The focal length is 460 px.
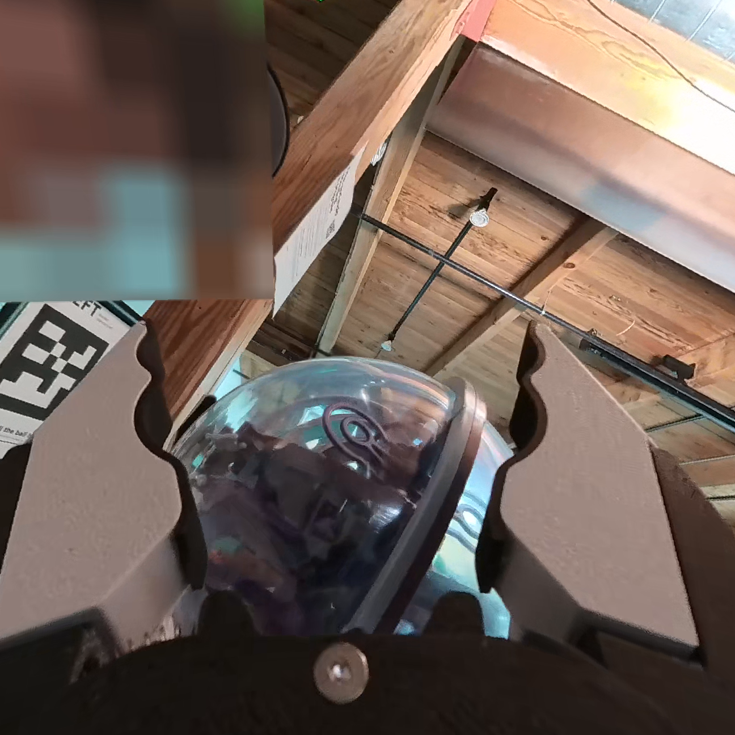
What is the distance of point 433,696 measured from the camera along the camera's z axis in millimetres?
49

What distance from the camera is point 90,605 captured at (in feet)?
0.190

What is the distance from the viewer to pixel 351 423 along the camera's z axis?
0.470 feet

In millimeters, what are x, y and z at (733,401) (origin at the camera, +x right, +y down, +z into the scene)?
(2744, 254, 3667)

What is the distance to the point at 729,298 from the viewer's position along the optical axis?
292.6 cm

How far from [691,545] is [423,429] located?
77 millimetres

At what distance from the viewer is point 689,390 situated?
3.141 metres

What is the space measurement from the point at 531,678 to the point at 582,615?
15mm

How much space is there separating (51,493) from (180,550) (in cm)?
2.4

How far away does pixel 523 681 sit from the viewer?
0.168 feet

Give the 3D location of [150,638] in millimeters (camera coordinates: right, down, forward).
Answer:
(-33, 41, 68)

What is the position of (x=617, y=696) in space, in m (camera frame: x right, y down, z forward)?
(0.026, 0.035, 0.051)

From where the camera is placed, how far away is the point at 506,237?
325.7 centimetres

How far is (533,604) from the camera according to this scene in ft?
0.228

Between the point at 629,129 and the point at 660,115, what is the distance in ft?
0.324

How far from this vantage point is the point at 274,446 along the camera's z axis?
0.460 ft

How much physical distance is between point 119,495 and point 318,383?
9.0 cm
